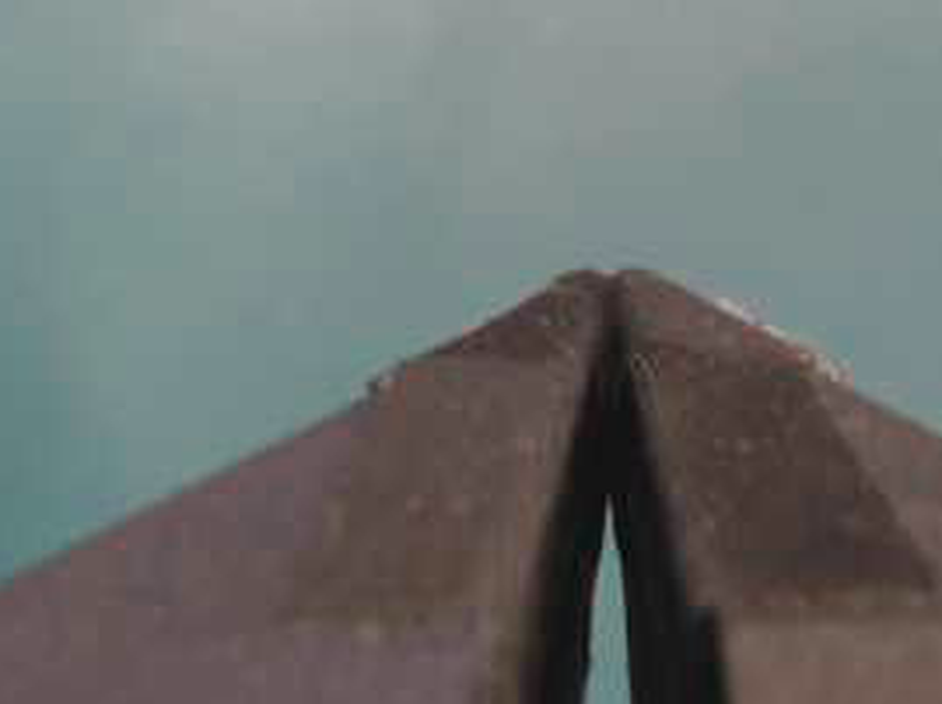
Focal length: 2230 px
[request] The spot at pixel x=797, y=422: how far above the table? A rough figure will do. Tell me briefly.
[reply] Relative to the table, the height of the spot at pixel x=797, y=422 is 149 millimetres.
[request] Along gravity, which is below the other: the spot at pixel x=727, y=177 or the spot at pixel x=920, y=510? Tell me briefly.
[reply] The one that's lower is the spot at pixel x=727, y=177.
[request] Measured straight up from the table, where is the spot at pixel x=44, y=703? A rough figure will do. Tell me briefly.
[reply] The spot at pixel x=44, y=703 is 168 millimetres above the table.
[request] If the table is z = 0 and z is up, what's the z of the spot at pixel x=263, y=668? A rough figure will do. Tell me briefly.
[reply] The spot at pixel x=263, y=668 is 168 millimetres above the table.
